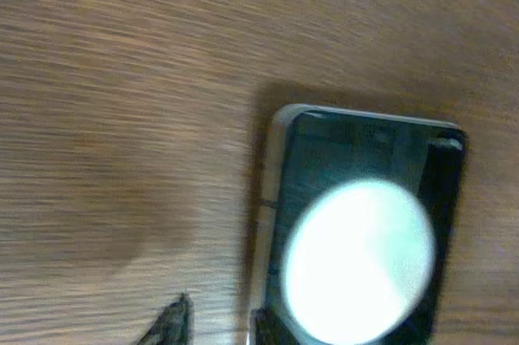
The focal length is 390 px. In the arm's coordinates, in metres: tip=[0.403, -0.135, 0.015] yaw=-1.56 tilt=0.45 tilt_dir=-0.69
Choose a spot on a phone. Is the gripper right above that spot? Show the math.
Phone: at (333, 145)
Where the gripper would land: (200, 287)
Gap right in the image ≈ 0.038 m
Gap up in the image ≈ 0.044 m
Image right, in the arm's axes = (cos(yaw), sin(yaw)) = (cos(-1.56), sin(-1.56)) = (0.011, -1.000)
Image up, in the arm's axes = (-sin(yaw), cos(yaw)) = (1.000, 0.011)
Move = gap right · image right + gap up · image up = 0.038 · (0.011, -1.000) + 0.044 · (1.000, 0.011) = (0.044, -0.038) m
Goal = tip + move = (0.403, -0.135) + (0.044, -0.038) = (0.447, -0.173) m
Length of the move = √(0.044² + (-0.038)²) = 0.058 m
Lined up (within 0.02 m)? 0.058 ≥ 0.02, so no
